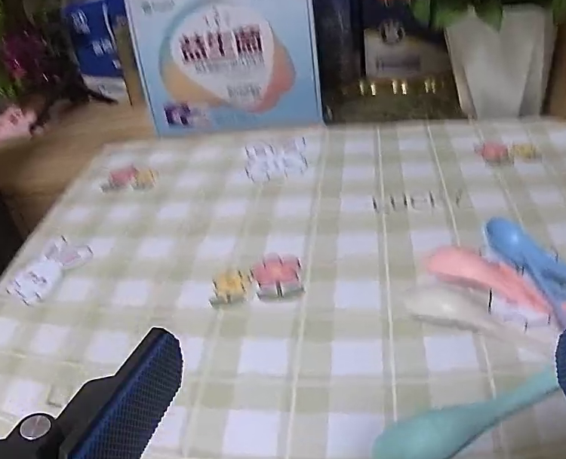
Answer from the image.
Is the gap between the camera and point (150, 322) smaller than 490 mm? Yes.
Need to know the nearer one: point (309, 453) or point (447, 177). Point (309, 453).
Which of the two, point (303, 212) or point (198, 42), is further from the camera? Point (198, 42).
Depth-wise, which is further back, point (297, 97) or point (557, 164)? Point (297, 97).
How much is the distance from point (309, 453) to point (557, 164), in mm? 418 mm.
